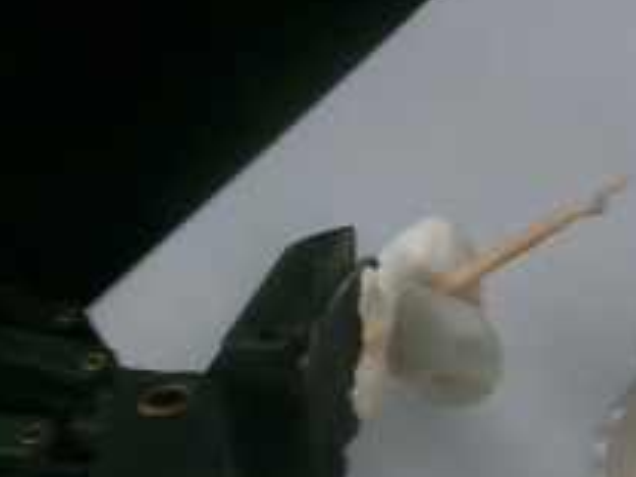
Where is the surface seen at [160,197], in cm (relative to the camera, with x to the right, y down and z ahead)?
(-18.1, -4.9, 83.5)

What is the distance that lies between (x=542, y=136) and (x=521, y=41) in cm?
8.9

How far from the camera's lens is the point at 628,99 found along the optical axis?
0.288 meters

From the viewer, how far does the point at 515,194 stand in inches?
11.60

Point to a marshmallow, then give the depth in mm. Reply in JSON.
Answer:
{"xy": [438, 328], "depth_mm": 152}

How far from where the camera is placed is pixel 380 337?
0.154 metres

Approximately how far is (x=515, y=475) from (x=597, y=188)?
0.416 ft

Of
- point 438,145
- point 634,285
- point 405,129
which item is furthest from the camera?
point 405,129

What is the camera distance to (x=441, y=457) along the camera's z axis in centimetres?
23.4

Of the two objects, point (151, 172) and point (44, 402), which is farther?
point (151, 172)

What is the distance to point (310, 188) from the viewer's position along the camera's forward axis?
40.3 cm

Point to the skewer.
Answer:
(533,240)

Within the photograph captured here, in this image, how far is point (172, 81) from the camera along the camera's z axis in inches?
30.79

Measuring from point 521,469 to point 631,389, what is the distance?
0.048 meters

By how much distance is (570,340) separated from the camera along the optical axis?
230 mm

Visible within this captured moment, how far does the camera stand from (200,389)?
73 millimetres

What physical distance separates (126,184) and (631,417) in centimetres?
71.8

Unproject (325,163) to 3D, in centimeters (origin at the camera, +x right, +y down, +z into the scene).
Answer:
(0.6, -4.5, 41.0)

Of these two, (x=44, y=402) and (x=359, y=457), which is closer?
(x=44, y=402)
